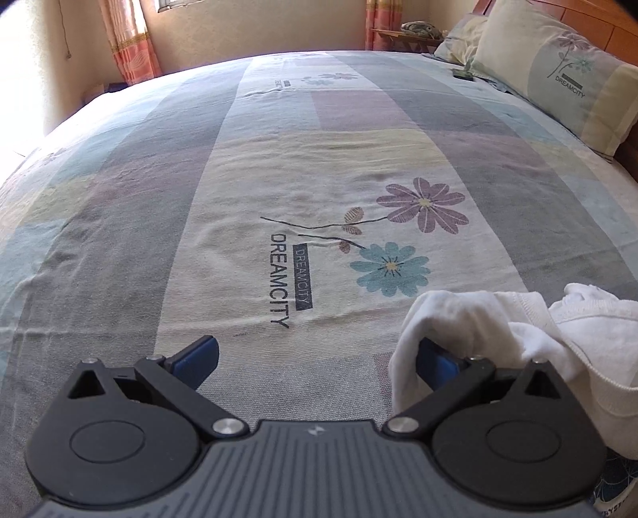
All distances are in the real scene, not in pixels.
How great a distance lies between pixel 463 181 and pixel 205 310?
0.346m

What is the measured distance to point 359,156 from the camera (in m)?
0.389

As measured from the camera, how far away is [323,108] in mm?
511

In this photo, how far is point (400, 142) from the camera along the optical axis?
1.357ft

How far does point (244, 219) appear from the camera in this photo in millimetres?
307

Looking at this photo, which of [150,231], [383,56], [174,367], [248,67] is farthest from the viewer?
[383,56]

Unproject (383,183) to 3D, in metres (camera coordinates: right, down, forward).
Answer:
(0.084, -0.105, 0.348)

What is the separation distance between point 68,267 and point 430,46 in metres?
1.907

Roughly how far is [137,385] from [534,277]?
1.093 feet

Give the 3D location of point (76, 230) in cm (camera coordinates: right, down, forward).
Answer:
(-33.8, -5.5, 31.9)

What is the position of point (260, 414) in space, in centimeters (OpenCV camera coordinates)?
(-3.7, 10.0, 18.4)

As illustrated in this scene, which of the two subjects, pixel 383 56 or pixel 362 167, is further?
pixel 383 56

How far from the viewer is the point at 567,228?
11.48 inches

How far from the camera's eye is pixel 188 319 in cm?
23.1

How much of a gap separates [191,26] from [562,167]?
2424mm

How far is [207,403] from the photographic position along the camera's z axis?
0.069 metres

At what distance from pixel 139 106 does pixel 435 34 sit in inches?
62.89

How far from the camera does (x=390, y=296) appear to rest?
246mm

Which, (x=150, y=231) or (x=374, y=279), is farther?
(x=150, y=231)

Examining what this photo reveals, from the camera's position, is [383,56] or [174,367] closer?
[174,367]

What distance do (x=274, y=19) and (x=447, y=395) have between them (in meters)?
2.452

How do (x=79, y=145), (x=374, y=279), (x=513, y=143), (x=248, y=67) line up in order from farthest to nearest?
(x=248, y=67)
(x=79, y=145)
(x=513, y=143)
(x=374, y=279)

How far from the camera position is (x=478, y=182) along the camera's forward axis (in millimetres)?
348
